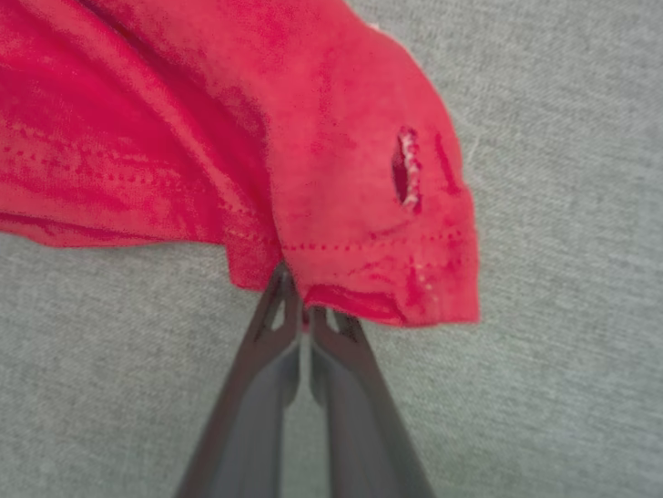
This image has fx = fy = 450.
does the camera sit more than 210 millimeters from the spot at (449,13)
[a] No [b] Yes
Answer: [a] No
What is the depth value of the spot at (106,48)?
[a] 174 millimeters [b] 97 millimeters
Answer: [b] 97 millimeters
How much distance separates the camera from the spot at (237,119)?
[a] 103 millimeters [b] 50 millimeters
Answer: [a] 103 millimeters
